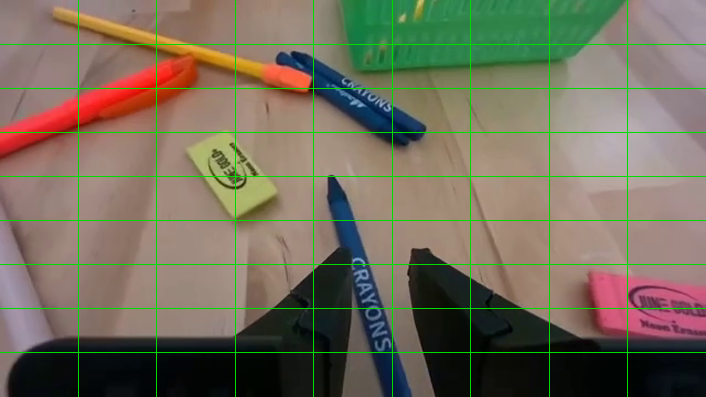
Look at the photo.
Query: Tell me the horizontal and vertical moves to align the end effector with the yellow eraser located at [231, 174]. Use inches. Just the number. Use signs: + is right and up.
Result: (-2.4, 0.6)
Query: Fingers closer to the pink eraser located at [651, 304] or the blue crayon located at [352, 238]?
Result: blue crayon
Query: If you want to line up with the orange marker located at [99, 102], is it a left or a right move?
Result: left
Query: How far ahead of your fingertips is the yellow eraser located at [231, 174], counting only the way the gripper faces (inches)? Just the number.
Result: 1.7
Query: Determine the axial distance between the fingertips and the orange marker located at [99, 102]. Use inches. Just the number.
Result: 2.9
